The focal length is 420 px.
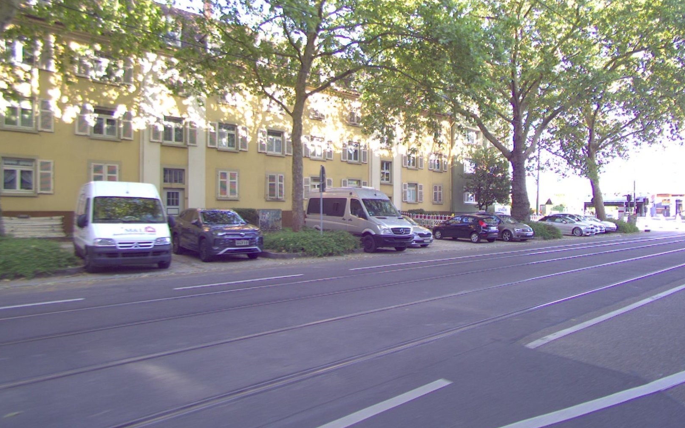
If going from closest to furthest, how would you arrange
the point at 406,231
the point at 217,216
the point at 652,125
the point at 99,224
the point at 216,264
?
the point at 99,224, the point at 216,264, the point at 217,216, the point at 406,231, the point at 652,125

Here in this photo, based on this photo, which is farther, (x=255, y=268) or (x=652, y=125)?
(x=652, y=125)

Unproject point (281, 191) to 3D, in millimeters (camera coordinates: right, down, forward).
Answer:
(-4207, -1514, 29195)

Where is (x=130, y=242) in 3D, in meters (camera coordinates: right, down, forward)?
(-5.33, 0.69, 10.86)

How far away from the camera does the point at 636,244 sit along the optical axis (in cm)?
1750

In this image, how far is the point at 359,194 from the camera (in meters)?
17.2

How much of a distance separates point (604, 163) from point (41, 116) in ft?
140

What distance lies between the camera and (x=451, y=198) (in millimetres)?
40205

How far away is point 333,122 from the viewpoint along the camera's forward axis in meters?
31.9

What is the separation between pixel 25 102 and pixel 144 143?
5.38 metres

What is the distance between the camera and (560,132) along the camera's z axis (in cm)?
3389

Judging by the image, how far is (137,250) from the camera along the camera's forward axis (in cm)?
1089

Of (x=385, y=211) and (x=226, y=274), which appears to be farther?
(x=385, y=211)

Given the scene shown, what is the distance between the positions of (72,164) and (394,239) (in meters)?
17.2

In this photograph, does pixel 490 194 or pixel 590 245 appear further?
pixel 490 194

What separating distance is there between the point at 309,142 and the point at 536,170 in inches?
1144

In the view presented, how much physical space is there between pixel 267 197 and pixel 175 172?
608cm

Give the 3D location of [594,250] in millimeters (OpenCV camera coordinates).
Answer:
(9186, 1289, 14854)

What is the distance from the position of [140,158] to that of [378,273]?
62.3 ft

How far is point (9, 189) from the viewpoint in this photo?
66.9 feet

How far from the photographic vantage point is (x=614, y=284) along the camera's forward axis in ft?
26.7

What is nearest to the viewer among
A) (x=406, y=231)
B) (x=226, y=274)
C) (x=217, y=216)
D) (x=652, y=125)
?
(x=226, y=274)

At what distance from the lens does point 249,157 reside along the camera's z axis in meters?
27.8
